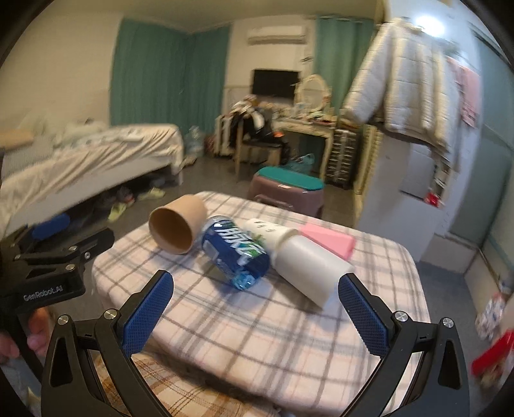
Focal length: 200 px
the blue-labelled bottle tip-to-tip length (cm) ... 12
required jaw opening for the blue-labelled bottle (cm) ... 6
less depth (the brown paper cup vs the blue-labelled bottle) ... blue-labelled bottle
